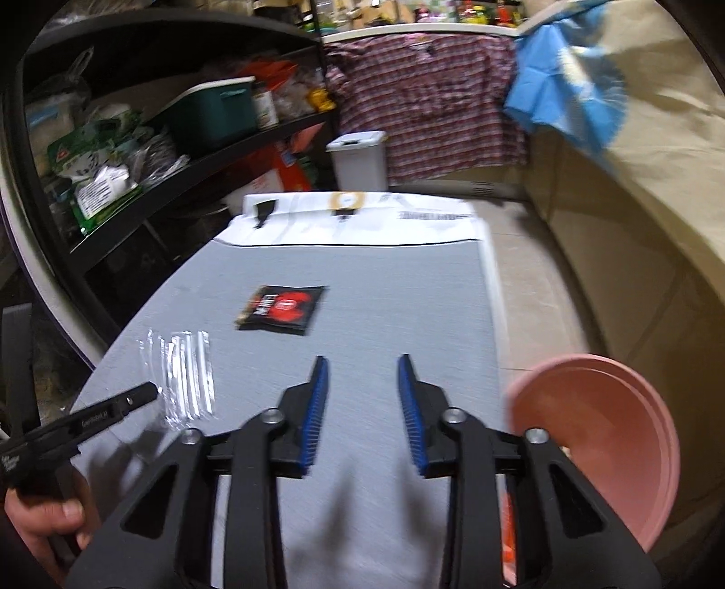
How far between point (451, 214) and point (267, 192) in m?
0.552

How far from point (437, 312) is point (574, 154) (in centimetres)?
67.8

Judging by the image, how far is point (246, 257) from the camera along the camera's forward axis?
39.7 cm

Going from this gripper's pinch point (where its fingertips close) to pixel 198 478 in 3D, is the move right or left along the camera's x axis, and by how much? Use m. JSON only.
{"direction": "left", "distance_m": 0.044}

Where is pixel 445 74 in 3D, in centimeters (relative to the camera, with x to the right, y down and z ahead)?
(32.6, -87.7, 79.6)

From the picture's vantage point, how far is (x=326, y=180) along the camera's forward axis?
113.4cm

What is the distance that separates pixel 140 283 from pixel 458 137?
119.3 cm

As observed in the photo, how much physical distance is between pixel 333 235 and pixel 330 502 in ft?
1.116

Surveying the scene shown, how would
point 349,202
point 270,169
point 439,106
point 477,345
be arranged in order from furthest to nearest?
point 439,106 → point 270,169 → point 349,202 → point 477,345

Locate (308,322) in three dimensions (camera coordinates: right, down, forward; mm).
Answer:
(-53, 25, 272)

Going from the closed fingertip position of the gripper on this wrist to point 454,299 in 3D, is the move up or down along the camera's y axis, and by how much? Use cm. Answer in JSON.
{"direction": "up", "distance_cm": 3.4}

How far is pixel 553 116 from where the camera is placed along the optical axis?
1.545 feet

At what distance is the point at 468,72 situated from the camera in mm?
762

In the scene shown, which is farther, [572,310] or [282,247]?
[572,310]

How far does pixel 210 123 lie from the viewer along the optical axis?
454mm

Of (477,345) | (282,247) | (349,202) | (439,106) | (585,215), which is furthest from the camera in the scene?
(439,106)

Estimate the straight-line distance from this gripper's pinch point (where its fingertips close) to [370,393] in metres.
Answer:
0.084

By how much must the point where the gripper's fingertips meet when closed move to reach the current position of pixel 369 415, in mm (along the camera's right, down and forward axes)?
(4, 50, 61)

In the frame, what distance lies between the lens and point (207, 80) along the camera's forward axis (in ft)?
1.822

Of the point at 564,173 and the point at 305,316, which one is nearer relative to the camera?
the point at 305,316

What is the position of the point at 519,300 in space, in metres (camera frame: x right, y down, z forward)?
(0.429, 0.008, 0.676)

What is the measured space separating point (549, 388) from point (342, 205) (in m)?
0.396

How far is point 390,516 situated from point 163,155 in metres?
0.638

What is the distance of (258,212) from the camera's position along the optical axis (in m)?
0.488

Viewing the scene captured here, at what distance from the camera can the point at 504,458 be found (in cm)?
6.2

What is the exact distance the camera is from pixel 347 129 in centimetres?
105.9

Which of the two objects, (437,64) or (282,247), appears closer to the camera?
(282,247)
